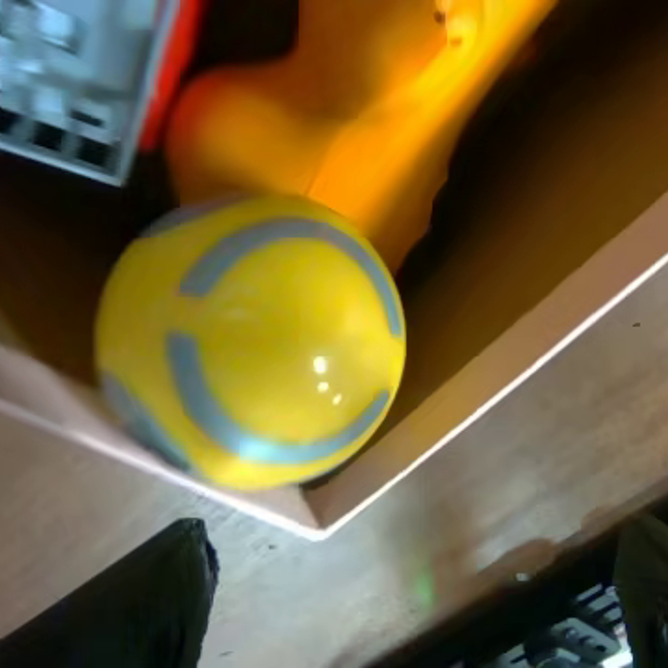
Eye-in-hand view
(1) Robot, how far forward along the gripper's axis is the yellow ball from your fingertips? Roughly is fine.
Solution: 2 cm
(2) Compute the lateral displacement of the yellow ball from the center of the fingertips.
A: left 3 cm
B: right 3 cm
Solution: A
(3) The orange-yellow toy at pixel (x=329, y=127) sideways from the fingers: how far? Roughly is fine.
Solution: left 2 cm
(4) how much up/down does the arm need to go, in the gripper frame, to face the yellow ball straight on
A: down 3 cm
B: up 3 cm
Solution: B
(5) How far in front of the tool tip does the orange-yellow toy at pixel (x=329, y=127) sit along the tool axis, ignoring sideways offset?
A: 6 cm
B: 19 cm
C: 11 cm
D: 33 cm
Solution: A
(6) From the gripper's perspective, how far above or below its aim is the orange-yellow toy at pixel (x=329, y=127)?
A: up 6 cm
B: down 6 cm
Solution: A
